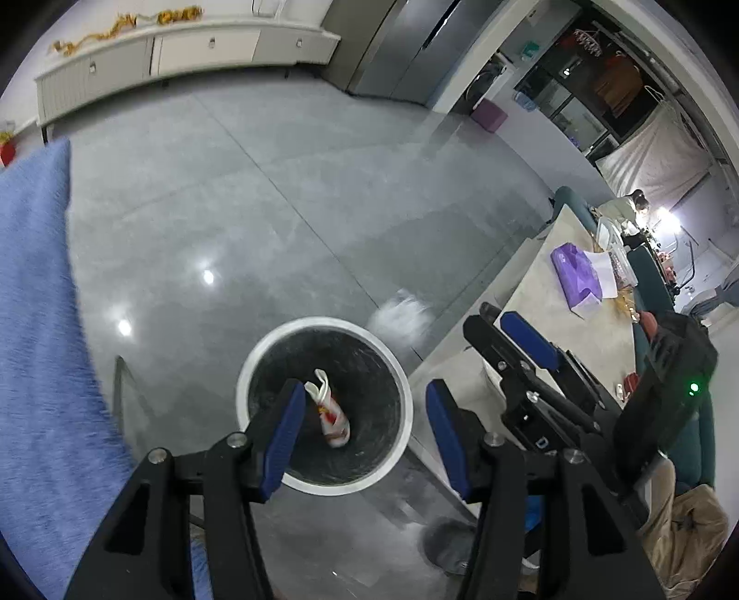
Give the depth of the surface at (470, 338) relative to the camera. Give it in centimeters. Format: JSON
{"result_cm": 16.4}
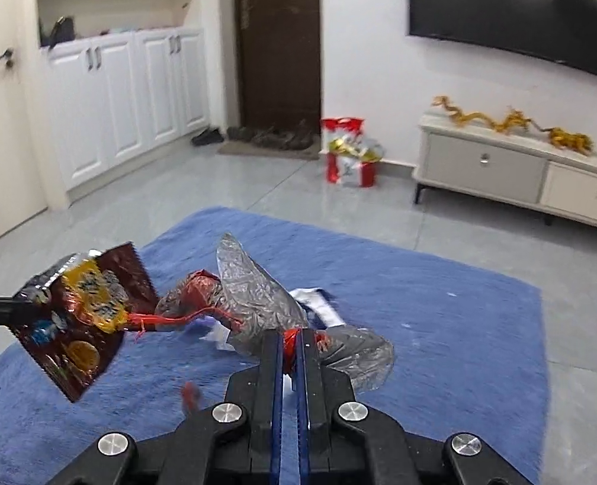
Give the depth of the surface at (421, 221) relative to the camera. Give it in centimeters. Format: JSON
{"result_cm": 160.5}
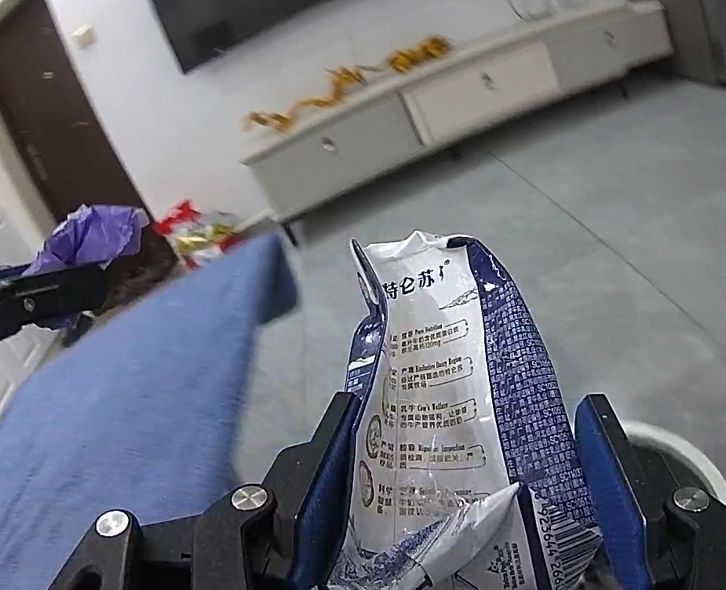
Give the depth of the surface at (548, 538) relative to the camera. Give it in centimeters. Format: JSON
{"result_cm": 8.7}
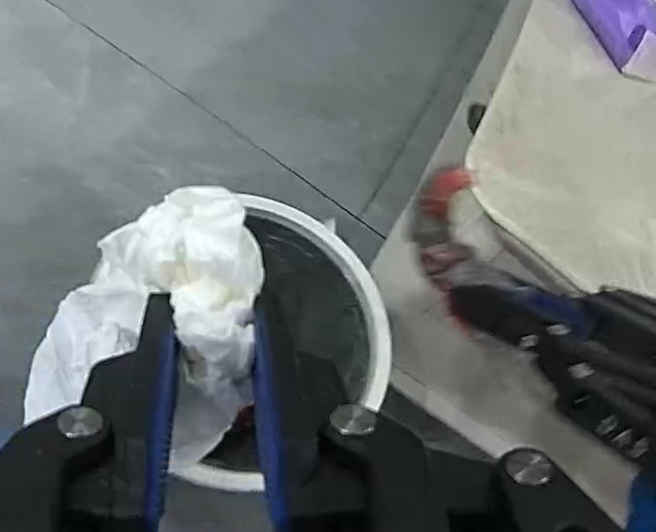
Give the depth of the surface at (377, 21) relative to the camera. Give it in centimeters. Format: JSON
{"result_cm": 111.8}
